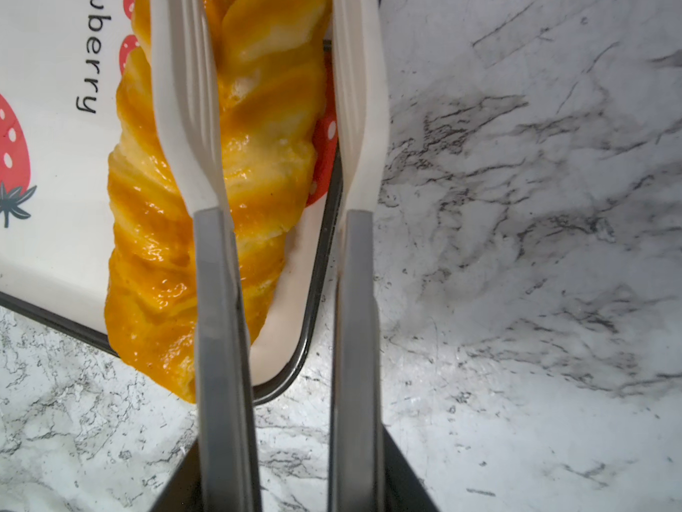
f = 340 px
(1) What's the straight distance from the long ridged fake bread located at (268, 108) over to the strawberry tray located at (40, 56), in cm? A rough figure will do.
Solution: 18 centimetres
(2) is the camera less than 7.1 centimetres away from the surface at (144, 244)
Answer yes or no.
Solution: no
(3) In three-dimensional space, how far apart are the surface at (673, 53) and the surface at (144, 244), in cm? A rough figure will do.
Solution: 22 centimetres
(4) Let me know the depth of the strawberry tray located at (40, 56). Report lengths in cm. A rough figure will do.
Solution: 18 centimetres
(5) Let me know the depth of the long ridged fake bread located at (268, 108). Report lengths in cm. A rough figure will do.
Solution: 13 centimetres
(6) How far is the surface at (649, 91) located from the surface at (514, 57), in cm? A rough figure will do.
Solution: 5 centimetres
